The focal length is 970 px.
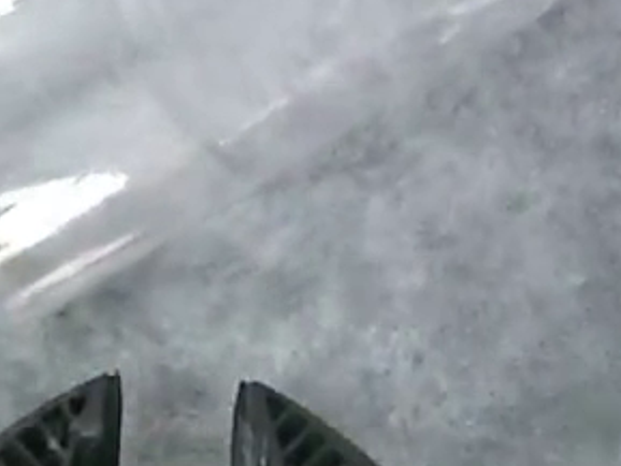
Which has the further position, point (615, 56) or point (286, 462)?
point (615, 56)

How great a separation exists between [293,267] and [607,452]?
0.183 feet

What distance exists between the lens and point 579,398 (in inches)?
6.01

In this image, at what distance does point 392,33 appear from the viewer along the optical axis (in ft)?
0.51

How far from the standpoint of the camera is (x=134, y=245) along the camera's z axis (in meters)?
0.14

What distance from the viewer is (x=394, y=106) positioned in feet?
0.50

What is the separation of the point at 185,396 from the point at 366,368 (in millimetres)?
28

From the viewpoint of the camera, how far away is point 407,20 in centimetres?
15.6

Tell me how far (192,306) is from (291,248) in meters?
0.02

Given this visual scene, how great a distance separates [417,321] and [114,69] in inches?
2.36

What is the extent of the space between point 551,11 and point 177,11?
0.06m

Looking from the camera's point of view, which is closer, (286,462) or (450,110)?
(286,462)

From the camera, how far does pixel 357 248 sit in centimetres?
14.9

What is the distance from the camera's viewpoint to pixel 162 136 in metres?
0.15

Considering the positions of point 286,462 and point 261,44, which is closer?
point 286,462

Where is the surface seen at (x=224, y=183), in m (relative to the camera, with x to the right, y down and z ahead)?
(-0.013, -0.008, 0.146)

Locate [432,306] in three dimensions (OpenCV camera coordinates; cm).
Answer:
(1.9, 1.1, 15.0)

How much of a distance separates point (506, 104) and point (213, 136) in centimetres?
4.7

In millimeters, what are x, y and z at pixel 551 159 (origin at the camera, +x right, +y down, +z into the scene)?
(38, -11, 157)

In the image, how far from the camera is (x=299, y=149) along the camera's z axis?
0.490 ft

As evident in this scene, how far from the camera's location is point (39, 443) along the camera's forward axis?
0.12 metres
